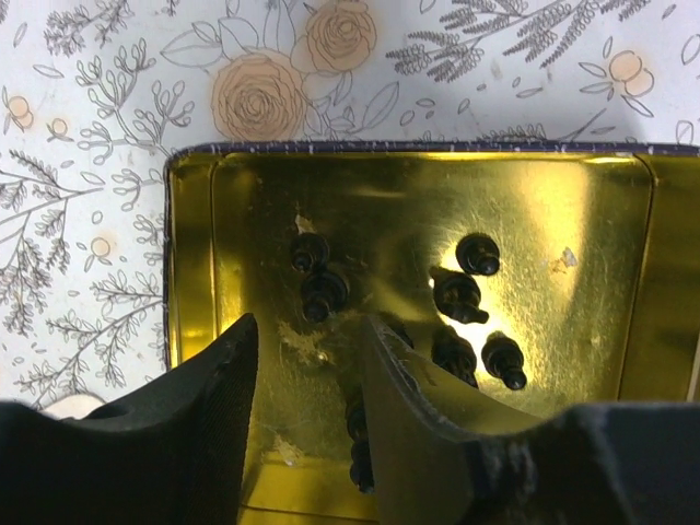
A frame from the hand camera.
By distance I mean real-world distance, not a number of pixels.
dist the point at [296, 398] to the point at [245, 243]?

2.9 in

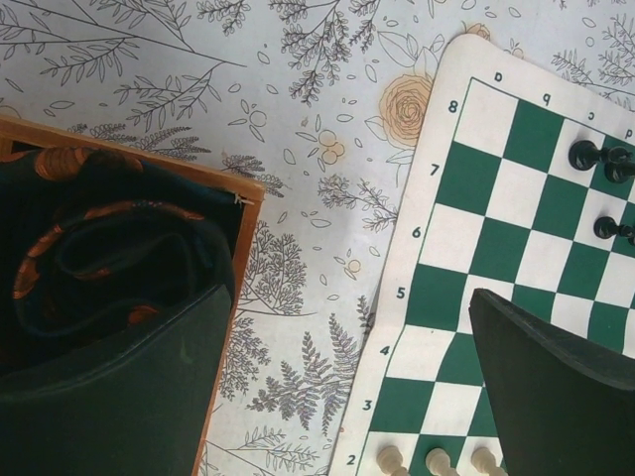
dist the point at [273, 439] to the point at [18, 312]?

6.1 in

